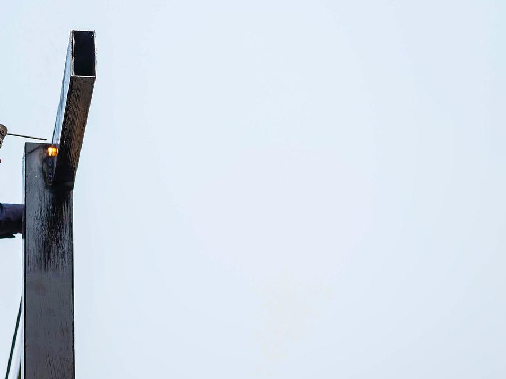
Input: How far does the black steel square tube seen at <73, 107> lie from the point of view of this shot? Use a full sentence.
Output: The camera's distance to the black steel square tube seen at <73, 107> comes out to 2.10 m.
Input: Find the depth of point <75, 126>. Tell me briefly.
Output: From the lens, point <75, 126> is about 2.19 m away.
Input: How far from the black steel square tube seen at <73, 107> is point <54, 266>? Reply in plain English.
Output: Straight-line distance, point <54, 266> to the black steel square tube seen at <73, 107>: 0.39 m.
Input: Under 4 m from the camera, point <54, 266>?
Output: yes
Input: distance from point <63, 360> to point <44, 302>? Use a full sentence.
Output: A string stretched from point <63, 360> to point <44, 302> would measure 0.14 m.
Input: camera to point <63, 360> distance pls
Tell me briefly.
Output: The distance between the lens and point <63, 360> is 2.16 m.
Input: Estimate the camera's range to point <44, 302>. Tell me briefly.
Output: In camera coordinates, point <44, 302> has a depth of 2.21 m.
